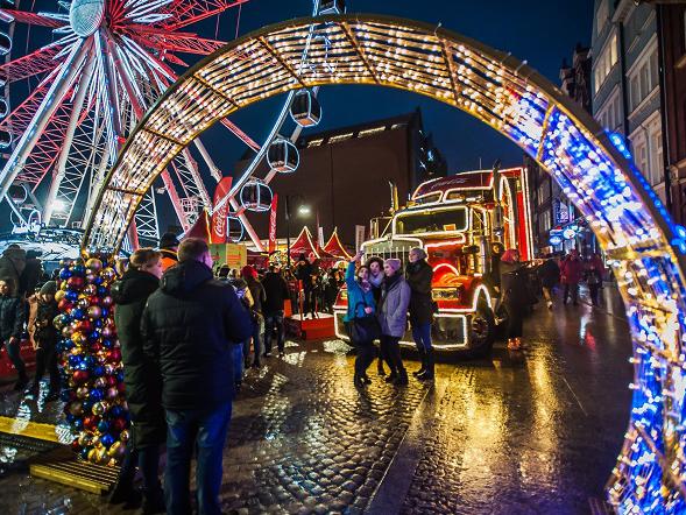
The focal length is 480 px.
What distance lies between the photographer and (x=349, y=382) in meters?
6.64

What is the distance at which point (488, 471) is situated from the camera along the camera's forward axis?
379 centimetres

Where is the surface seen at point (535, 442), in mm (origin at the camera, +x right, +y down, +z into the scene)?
(1729, 1664, 4379)

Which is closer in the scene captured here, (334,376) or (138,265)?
(138,265)

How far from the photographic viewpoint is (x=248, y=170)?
18.0 m

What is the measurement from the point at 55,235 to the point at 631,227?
24.4 meters

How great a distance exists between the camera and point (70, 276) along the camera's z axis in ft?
13.9

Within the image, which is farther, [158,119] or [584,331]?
[584,331]

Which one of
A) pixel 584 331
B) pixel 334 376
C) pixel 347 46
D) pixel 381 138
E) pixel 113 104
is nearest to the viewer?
pixel 347 46

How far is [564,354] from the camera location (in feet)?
27.4

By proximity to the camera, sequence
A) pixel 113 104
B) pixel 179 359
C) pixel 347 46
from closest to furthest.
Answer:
pixel 179 359, pixel 347 46, pixel 113 104

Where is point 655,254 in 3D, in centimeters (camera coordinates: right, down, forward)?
(164, -2, 257)

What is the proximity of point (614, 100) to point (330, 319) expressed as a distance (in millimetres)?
22938

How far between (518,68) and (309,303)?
1197cm

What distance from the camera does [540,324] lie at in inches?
492

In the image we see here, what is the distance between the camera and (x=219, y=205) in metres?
17.2

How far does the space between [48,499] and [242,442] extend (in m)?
1.60

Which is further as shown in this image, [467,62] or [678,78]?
[678,78]

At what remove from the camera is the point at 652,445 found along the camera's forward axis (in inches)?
110

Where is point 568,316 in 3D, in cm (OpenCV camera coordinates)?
(645, 168, 1391)

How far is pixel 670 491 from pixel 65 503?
12.7ft

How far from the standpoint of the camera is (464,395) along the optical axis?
5.92 metres

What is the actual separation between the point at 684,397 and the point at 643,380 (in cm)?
54
